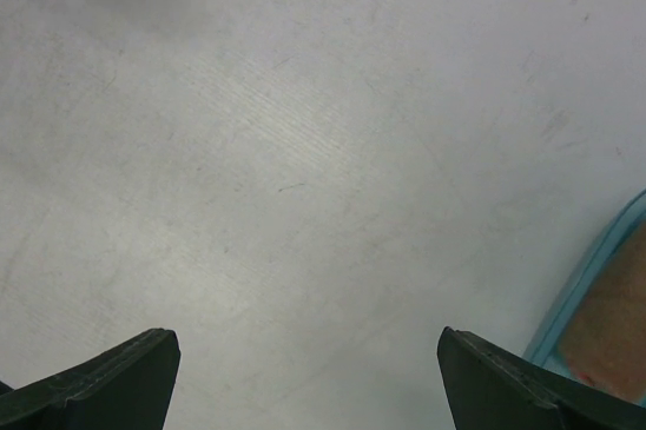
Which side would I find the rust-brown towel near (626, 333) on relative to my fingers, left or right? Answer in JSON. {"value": "right"}
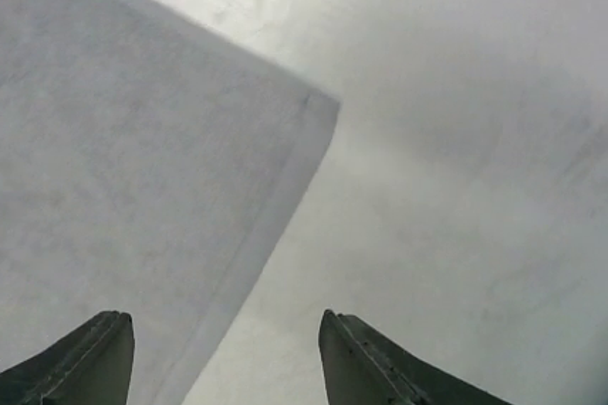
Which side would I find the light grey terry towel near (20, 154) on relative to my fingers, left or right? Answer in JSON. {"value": "left"}
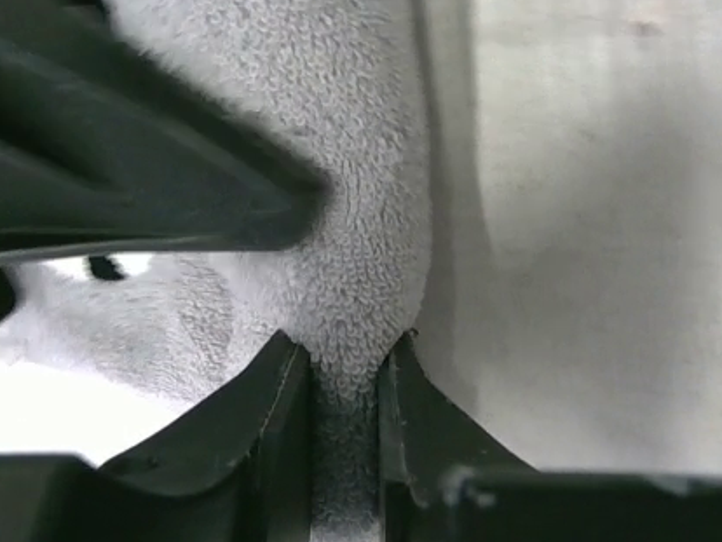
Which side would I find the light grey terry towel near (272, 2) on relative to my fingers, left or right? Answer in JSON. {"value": "left"}
